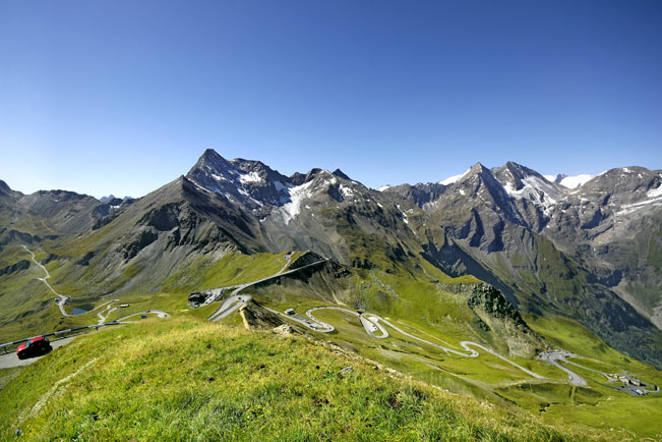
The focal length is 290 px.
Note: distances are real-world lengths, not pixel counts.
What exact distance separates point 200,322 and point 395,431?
79.0 feet

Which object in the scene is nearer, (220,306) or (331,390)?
(331,390)

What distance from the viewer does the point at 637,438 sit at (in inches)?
574

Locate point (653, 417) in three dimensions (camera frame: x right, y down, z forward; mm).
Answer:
(67365, 40908, 60281)

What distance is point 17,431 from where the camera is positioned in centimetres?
1205

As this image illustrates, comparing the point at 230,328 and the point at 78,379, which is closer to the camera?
the point at 78,379

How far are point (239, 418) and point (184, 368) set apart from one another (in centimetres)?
733

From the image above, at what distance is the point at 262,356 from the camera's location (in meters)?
18.4

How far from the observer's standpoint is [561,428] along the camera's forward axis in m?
13.4

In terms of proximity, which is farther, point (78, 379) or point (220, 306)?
point (220, 306)

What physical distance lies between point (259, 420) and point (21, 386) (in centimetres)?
2400

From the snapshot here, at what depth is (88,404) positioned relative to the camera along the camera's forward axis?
40.5 feet

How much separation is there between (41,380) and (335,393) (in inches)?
901

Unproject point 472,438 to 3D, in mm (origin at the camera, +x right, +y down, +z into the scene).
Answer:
(4992, 7668, 10188)

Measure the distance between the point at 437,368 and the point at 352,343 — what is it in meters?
19.6

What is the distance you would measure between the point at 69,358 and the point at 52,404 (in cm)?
1151

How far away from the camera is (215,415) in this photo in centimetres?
1094

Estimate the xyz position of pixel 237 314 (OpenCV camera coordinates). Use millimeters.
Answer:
(-14848, 14767, 45781)

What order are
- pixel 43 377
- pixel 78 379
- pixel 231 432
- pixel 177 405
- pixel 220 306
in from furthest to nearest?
pixel 220 306 → pixel 43 377 → pixel 78 379 → pixel 177 405 → pixel 231 432

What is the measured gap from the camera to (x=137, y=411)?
38.1ft

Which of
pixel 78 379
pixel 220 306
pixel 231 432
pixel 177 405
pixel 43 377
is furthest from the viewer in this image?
pixel 220 306

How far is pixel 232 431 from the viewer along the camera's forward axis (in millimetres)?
10180

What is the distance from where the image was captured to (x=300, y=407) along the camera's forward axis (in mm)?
12023
